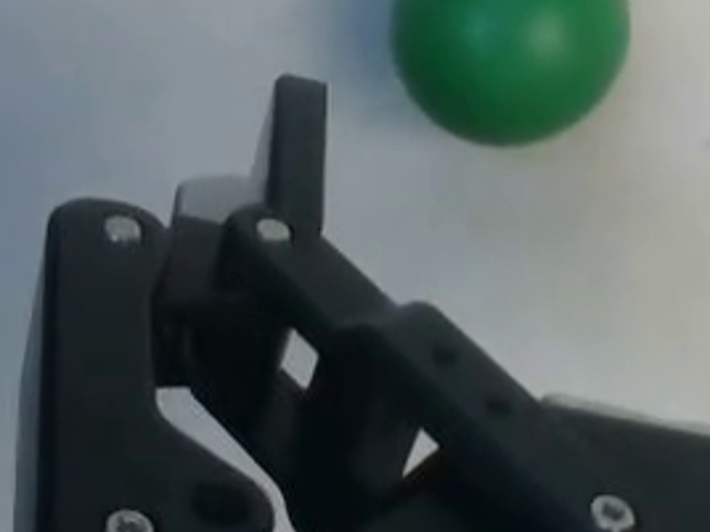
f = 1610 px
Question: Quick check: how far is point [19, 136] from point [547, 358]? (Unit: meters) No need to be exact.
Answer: 0.13m

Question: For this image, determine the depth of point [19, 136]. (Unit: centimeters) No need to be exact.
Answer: 35cm

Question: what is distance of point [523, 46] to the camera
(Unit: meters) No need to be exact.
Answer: 0.30m

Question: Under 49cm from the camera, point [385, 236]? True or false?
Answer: true

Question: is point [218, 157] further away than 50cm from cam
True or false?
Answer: false

